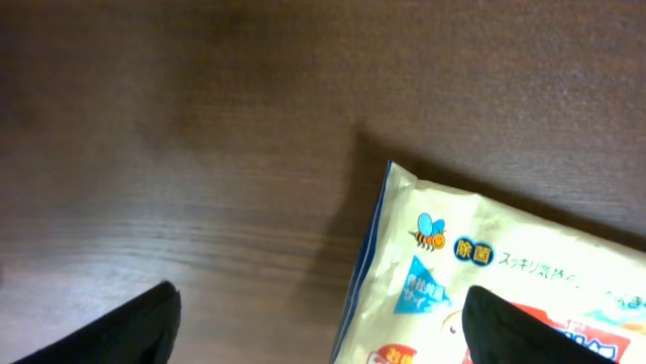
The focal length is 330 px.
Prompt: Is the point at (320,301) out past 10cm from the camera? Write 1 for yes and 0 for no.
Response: 1

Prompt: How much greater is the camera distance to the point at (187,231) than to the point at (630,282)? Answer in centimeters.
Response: 5cm

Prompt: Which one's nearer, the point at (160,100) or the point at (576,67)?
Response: the point at (576,67)

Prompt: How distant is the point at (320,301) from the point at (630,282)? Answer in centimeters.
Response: 17cm

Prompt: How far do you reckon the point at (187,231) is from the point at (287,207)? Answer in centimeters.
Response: 7cm

